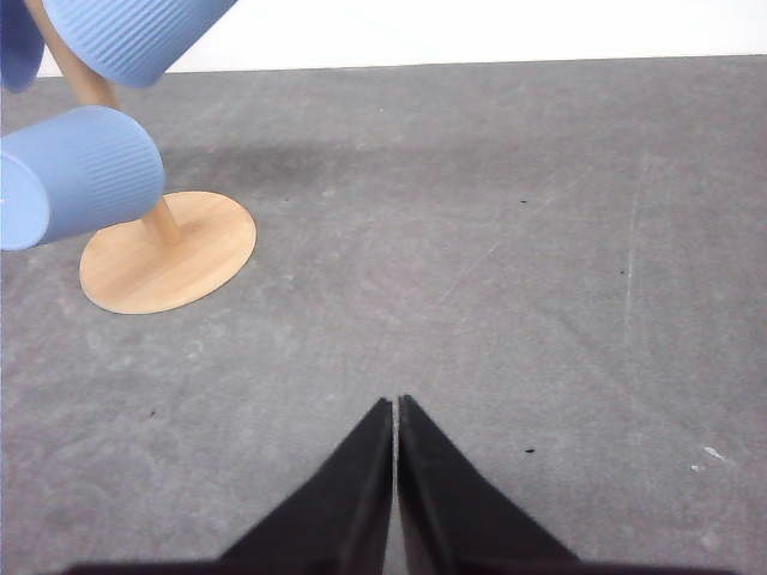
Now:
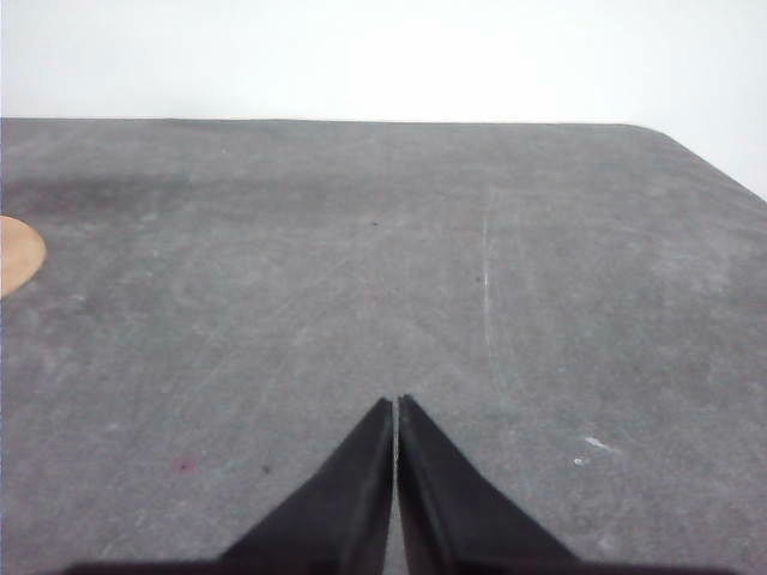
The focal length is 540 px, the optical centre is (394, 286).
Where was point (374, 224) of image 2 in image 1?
[524, 202]
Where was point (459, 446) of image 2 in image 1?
[593, 442]
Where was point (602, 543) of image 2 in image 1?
[704, 539]
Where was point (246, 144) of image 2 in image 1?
[401, 99]
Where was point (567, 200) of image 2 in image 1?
[727, 172]
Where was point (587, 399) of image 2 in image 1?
[713, 409]
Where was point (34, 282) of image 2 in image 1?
[253, 260]
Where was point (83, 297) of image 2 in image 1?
[291, 277]
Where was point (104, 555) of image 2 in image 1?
hidden
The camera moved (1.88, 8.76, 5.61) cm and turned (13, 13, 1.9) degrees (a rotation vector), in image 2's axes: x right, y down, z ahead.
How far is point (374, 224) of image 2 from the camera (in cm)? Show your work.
Same point in image 1: (524, 202)
Lens distortion: small
Corrected for the turn = (524, 202) rotated by (-13, -13, -1.9) degrees = (397, 324)
Disparity in y = 324 - 224 = 100 px
Pixels from centre = 324 - 286 = 38 px
Depth = (focal length * move down - pixels from centre * move ahead) / disparity = (540 * 8.76 - 38 * 5.61) / 100 = (4730.4 - 213.18) / 100 = 4517.22 / 100 = 45.2 cm
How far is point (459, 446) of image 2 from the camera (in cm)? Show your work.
Same point in image 1: (593, 442)
Lens distortion: small
Corrected for the turn = (593, 442) rotated by (-13, -13, -1.9) degrees = (481, 568)
Disparity in y = 568 - 446 = 122 px
Pixels from centre = 568 - 286 = 282 px
Depth = (focal length * move down - pixels from centre * move ahead) / disparity = (540 * 8.76 - 282 * 5.61) / 122 = (4730.4 - 1582.02) / 122 = 3148.38 / 122 = 25.8 cm
